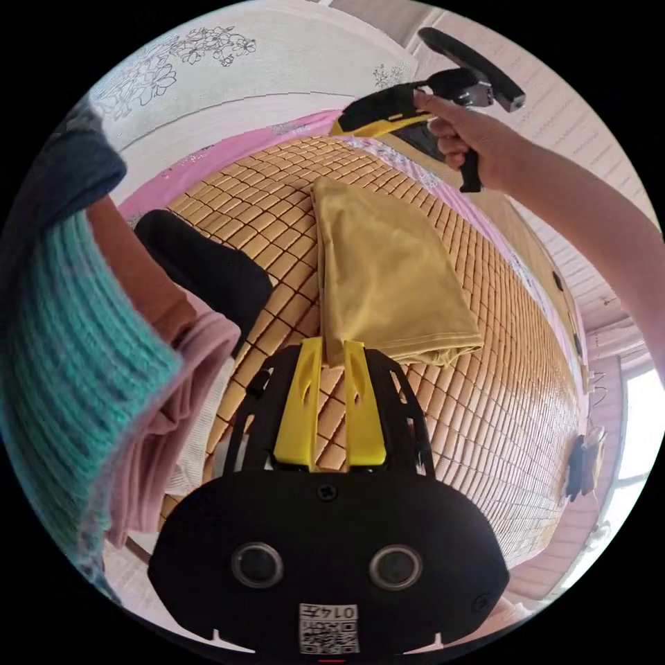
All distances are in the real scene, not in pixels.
Euclidean the point at x=319, y=260–the point at x=323, y=242 - 24 millimeters
viewer distance to the point at x=337, y=259 - 224 millimeters
distance camera to the point at x=334, y=183 - 268 millimeters
the point at x=321, y=199 camera depth - 243 millimeters
